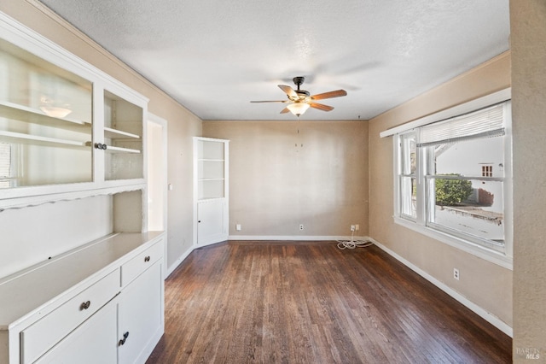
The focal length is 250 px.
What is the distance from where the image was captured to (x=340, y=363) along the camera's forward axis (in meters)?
1.91

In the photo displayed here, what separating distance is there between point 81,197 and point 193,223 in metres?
3.14

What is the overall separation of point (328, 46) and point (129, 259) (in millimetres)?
2303

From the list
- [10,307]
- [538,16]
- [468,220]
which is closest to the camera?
[538,16]

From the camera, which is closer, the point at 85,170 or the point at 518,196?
the point at 518,196

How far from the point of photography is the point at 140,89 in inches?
111

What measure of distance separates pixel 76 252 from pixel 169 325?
1159 millimetres

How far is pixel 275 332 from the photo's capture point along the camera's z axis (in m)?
2.26

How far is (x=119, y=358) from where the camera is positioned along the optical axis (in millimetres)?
1572

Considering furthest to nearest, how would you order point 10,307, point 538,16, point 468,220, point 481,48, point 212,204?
point 212,204, point 468,220, point 481,48, point 10,307, point 538,16

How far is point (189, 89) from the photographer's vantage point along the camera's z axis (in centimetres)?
326

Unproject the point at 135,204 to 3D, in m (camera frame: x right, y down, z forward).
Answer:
(-1.25, 0.20, 2.23)

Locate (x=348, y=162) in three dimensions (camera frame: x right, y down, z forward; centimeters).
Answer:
(161, -41, 525)

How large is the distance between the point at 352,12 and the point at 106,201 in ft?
8.00

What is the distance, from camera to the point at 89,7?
1.65 metres

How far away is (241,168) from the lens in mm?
5289

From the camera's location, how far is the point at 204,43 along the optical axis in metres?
2.08

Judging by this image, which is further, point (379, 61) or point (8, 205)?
point (379, 61)

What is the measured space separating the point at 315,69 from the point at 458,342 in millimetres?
2873

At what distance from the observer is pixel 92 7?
1.65m

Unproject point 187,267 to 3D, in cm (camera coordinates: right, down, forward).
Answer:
(-133, 132, 382)

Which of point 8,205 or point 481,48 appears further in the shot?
point 481,48

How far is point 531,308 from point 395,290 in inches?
112
